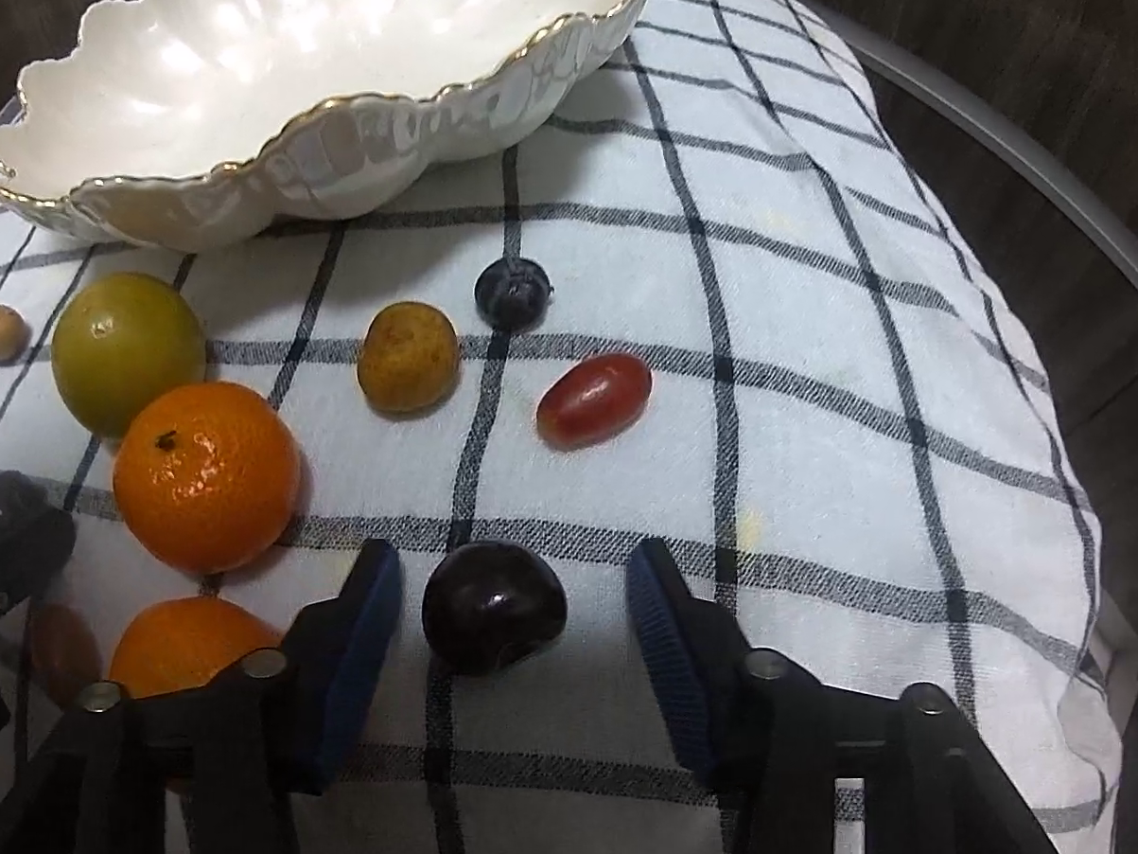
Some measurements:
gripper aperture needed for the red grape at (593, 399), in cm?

1.9

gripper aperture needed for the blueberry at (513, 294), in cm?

2.2

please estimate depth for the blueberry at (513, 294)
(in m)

0.155

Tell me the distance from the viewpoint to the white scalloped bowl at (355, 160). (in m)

0.131

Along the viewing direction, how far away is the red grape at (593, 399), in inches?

5.4

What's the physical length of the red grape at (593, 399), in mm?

31

